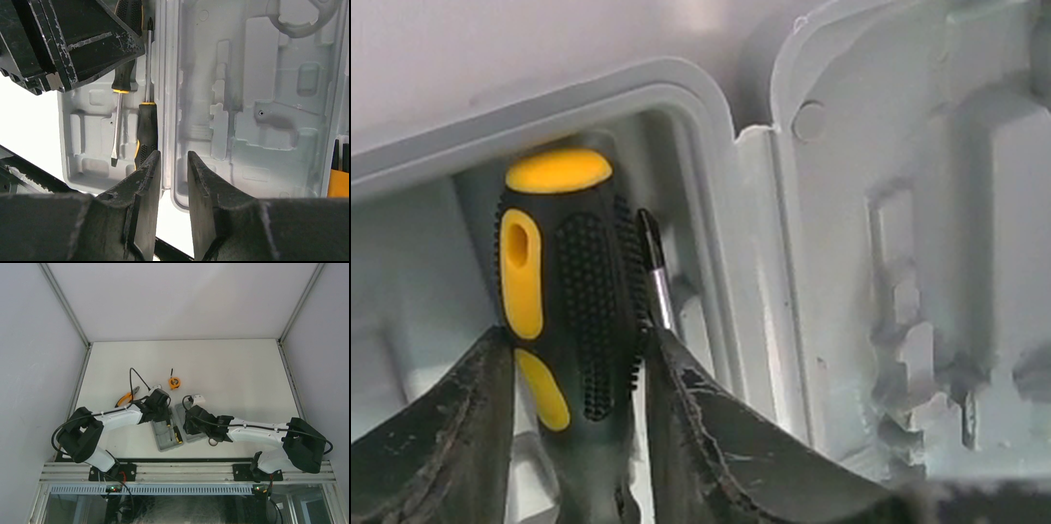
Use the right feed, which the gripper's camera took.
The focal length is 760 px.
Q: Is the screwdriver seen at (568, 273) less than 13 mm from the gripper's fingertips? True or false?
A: False.
